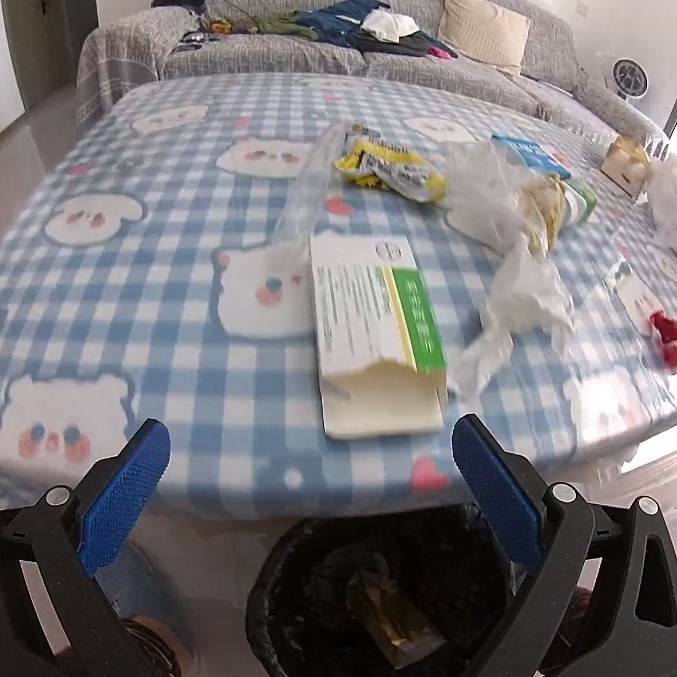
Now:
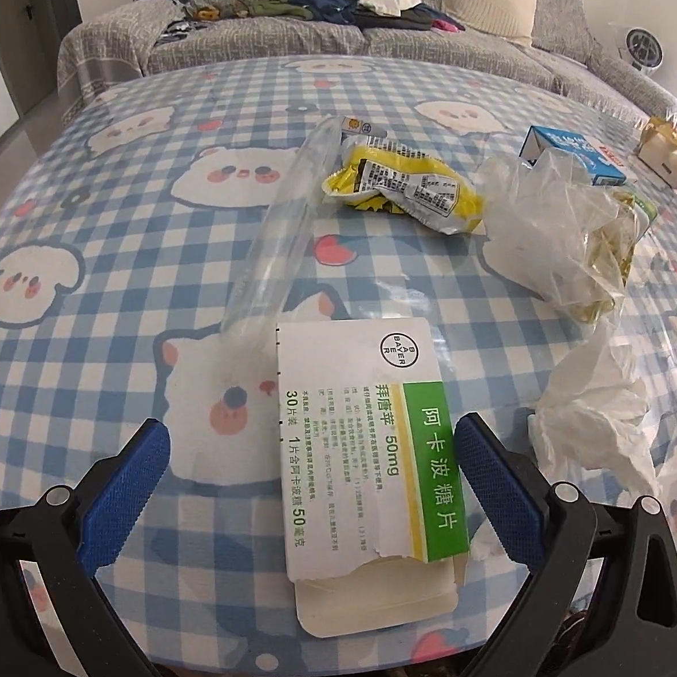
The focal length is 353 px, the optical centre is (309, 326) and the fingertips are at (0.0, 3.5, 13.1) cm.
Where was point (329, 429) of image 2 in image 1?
[345, 287]
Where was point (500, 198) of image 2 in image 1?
[457, 176]
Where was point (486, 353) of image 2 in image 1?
[447, 273]
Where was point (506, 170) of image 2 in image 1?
[461, 157]
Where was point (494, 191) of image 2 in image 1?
[453, 172]
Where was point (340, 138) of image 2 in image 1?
[345, 137]
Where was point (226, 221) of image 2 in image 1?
[262, 184]
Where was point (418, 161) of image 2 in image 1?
[402, 155]
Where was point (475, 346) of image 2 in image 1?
[440, 268]
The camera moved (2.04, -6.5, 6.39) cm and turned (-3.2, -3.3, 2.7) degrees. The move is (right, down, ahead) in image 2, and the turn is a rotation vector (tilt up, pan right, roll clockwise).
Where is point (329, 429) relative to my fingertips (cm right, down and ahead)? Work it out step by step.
In image 1: (345, 287)
Lens distortion: small
With the camera's turn undone = (345, 287) rotated by (3.2, 3.3, -2.7) degrees = (364, 264)
Disparity in y = 264 - 429 = -165 px
Pixels from centre = 264 - 326 = -62 px
Depth = (focal length * move down - pixels from centre * move ahead) / disparity = (353 * (-6.5) - (-62) * 6.39) / (-165) = (-2294.5 - (-396.18)) / (-165) = -1898.32 / (-165) = 11.5 cm
Right of the camera: about 0.7 cm
Down from the camera: about 3.5 cm
From the fingertips = (right, down, depth) - fingertips = (0.7, 3.5, 11.5) - (0.0, 3.5, 13.1) = (0.7, 0.0, -1.6) cm
Is that point where the fingertips would close? yes
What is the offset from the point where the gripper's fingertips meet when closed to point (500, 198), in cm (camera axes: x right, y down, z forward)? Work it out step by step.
In image 1: (457, 176)
Lens distortion: too large to triangulate
Depth by eye: about 14.1 cm
Right of the camera: about 9.0 cm
Down from the camera: about -6.1 cm
From the fingertips = (right, down, depth) - fingertips = (9.0, -6.1, 14.1) - (0.0, 3.5, 13.1) = (9.0, -9.6, 1.0) cm
Is that point where the fingertips would close? no
